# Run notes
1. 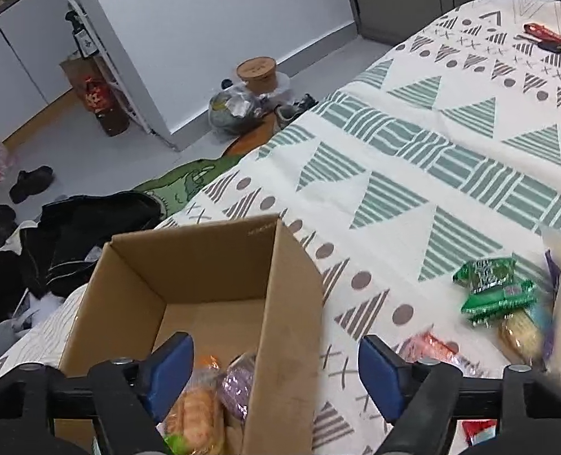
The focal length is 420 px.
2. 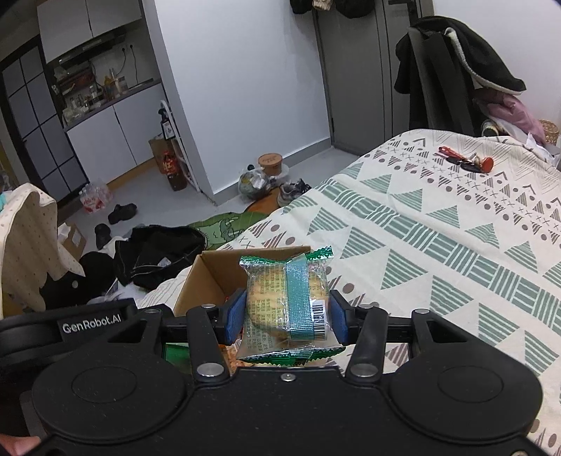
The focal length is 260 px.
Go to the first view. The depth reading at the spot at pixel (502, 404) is 3 in.
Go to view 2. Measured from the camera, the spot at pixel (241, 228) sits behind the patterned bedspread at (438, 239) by 33 in.
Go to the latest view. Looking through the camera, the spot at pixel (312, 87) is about 58 in away.
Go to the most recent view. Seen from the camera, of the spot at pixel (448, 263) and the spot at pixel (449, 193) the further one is the spot at pixel (449, 193).
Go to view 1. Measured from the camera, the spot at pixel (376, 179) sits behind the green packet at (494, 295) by 6 in.
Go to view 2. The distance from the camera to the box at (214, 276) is 14 in.
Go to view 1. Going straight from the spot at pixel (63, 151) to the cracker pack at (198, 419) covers 73 in.
